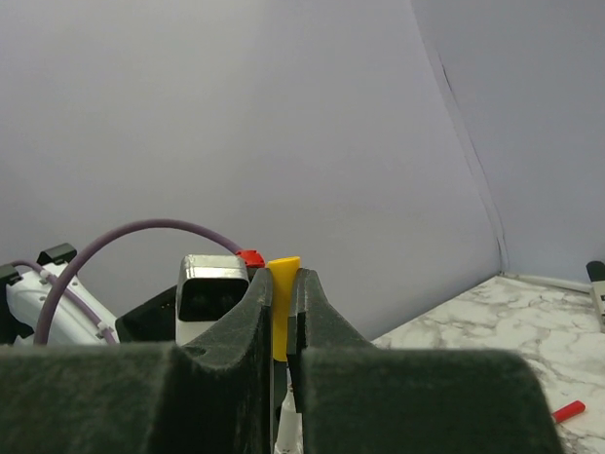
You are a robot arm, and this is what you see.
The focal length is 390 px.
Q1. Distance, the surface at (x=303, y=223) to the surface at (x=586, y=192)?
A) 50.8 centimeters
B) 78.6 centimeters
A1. A

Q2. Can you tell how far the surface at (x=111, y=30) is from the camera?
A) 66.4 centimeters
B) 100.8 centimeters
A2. A

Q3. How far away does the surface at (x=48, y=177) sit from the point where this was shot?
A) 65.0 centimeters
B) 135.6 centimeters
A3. A

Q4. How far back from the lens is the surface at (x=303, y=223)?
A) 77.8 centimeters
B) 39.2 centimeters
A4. A

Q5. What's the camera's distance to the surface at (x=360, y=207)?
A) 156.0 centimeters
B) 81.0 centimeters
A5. B

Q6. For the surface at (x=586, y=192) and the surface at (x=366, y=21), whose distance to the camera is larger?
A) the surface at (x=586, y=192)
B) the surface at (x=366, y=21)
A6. B

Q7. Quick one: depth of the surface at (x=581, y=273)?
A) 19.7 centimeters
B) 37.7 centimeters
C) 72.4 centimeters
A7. C

